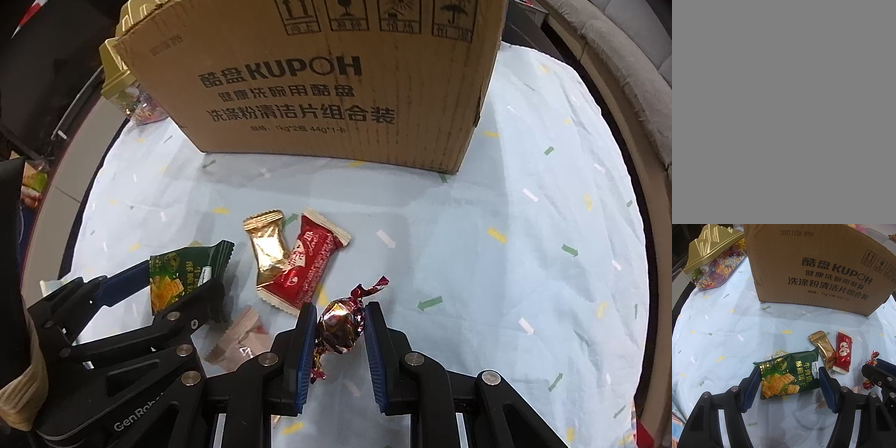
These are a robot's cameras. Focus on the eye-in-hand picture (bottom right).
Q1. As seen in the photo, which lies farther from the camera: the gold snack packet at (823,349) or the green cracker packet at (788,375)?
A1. gold snack packet

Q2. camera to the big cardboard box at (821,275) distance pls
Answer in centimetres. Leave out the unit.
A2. 11.7

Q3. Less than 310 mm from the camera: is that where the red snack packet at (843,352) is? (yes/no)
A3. Yes

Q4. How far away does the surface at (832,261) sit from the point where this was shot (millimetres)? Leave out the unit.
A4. 92

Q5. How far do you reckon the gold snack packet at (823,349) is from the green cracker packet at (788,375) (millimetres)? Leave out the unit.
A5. 66

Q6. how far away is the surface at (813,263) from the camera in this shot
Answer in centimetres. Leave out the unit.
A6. 10.1

